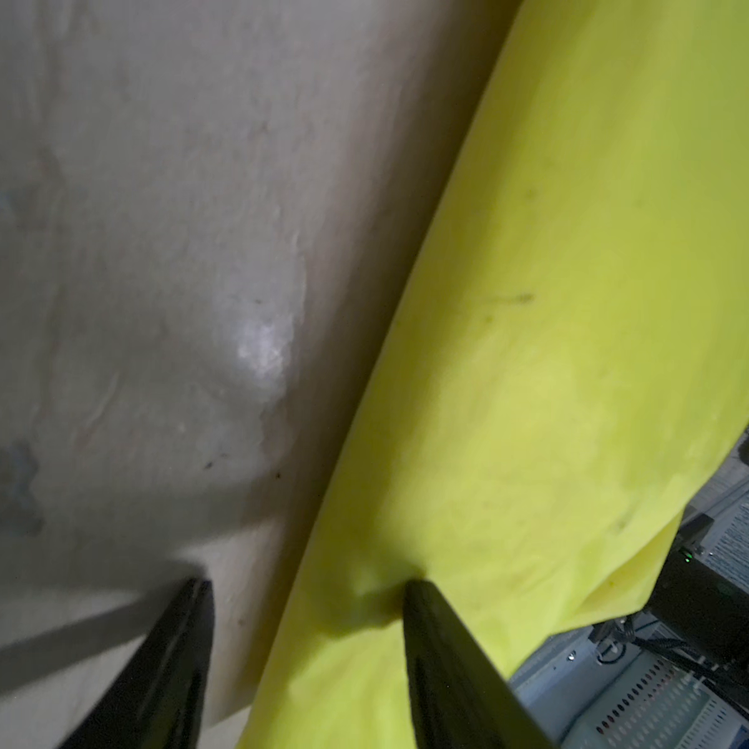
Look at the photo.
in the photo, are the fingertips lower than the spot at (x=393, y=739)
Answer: no
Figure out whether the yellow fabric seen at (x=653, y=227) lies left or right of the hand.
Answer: right
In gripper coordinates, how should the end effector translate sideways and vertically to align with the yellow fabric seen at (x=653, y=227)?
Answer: right by 6.2 centimetres and up by 7.4 centimetres
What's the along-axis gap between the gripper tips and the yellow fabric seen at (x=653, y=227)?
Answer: 1.8 centimetres
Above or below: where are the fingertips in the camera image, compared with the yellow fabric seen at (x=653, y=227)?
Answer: below
